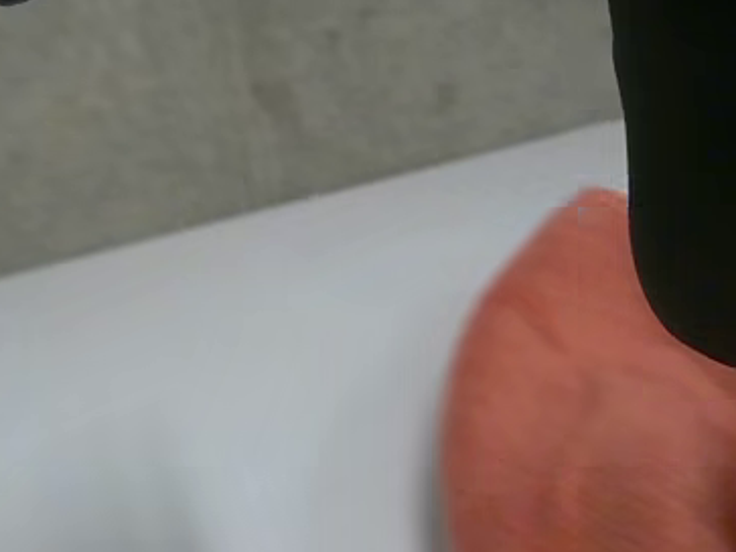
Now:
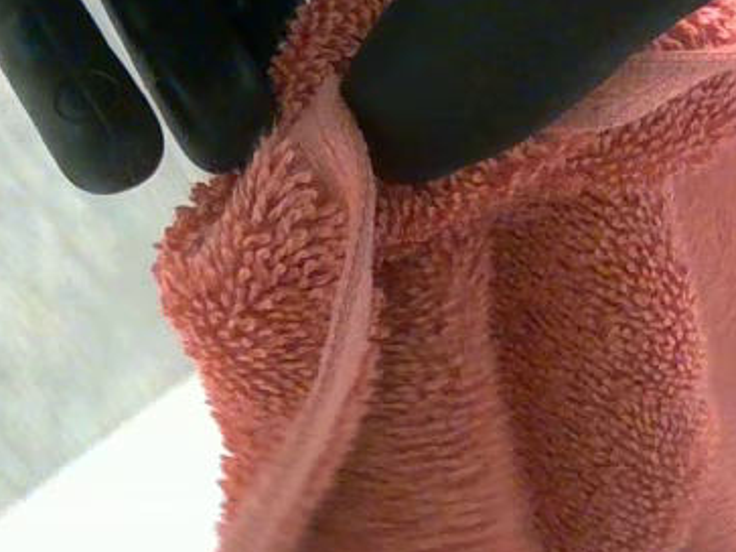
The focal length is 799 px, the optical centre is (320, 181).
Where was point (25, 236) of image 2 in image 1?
[82, 58]
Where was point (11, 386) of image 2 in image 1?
[23, 177]
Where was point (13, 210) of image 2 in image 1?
[80, 31]
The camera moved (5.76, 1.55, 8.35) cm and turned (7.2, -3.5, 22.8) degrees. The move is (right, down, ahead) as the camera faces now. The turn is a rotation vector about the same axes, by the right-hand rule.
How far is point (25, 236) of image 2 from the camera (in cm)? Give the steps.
In image 1: (82, 58)
Lens distortion: small
Corrected for the turn = (82, 58) rotated by (-7.2, 3.5, -22.8) degrees = (125, 248)
Disparity in x = 125 - 25 = 100 px
Pixels from centre = 125 - 320 = -195 px
Depth = (focal length · move right - pixels from centre · move ahead) / disparity = (799 · 5.76 - (-195) · 8.35) / 100 = (4602.24 - (-1628.25)) / 100 = 6230.49 / 100 = 62.3 cm
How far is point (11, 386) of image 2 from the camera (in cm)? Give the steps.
In image 1: (23, 177)
Lens distortion: small
Corrected for the turn = (23, 177) rotated by (-7.2, 3.5, -22.8) degrees = (113, 380)
Disparity in x = 113 - 11 = 102 px
Pixels from centre = 113 - 320 = -207 px
Depth = (focal length · move right - pixels from centre · move ahead) / disparity = (799 · 5.76 - (-207) · 8.35) / 102 = (4602.24 - (-1728.45)) / 102 = 6330.69 / 102 = 62.1 cm
